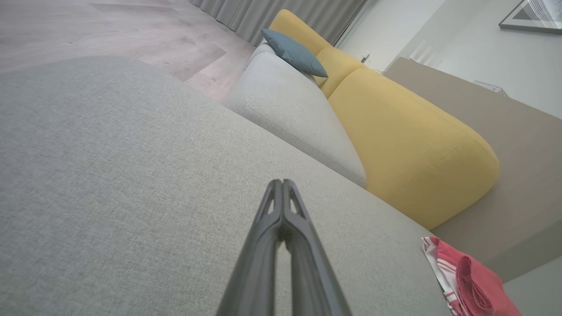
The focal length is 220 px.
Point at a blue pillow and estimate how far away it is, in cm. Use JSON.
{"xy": [294, 52], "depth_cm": 157.3}
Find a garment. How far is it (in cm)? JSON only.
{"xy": [470, 276], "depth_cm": 37.7}
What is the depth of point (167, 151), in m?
0.250
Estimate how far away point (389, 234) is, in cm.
42.2
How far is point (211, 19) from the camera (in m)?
2.907
